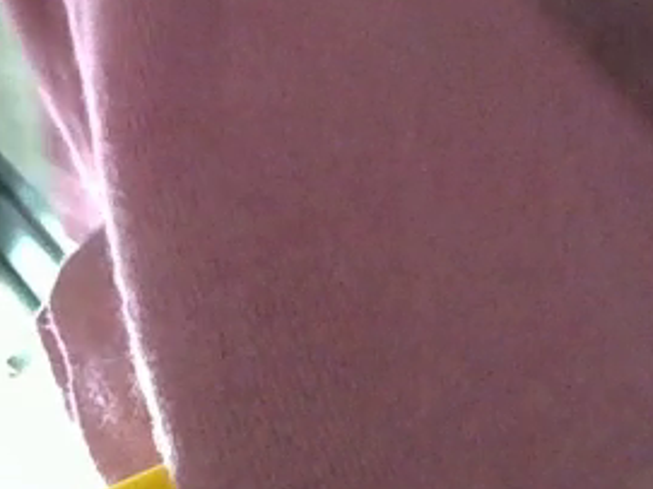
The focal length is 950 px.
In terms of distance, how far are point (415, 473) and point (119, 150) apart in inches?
1.76

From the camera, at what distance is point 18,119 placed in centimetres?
26.7

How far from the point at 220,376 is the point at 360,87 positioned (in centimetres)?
3.7

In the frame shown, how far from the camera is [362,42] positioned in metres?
0.11

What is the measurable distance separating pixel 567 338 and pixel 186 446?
3.8 centimetres

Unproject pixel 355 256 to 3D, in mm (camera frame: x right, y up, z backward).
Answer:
(3, -1, -94)

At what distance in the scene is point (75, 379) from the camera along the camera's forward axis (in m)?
0.20

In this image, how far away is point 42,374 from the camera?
0.32 m

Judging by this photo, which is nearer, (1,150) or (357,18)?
(357,18)

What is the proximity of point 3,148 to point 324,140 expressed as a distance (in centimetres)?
20.4

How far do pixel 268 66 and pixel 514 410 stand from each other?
44 millimetres

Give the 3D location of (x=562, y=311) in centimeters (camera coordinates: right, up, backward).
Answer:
(2.3, -0.6, -9.7)

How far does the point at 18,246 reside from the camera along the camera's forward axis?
296 mm

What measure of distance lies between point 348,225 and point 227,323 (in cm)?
1.7

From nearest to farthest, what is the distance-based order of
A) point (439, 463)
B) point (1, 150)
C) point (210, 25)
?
point (439, 463), point (210, 25), point (1, 150)

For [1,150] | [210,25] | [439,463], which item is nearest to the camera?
[439,463]

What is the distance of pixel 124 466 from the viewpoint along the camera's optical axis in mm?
198

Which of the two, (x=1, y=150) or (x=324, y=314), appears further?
(x=1, y=150)

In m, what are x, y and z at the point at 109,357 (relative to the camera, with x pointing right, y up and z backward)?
(-0.045, -0.023, -0.198)

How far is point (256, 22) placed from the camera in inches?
4.13

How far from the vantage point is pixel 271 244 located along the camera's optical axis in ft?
0.31

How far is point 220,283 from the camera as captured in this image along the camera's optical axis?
9.1cm
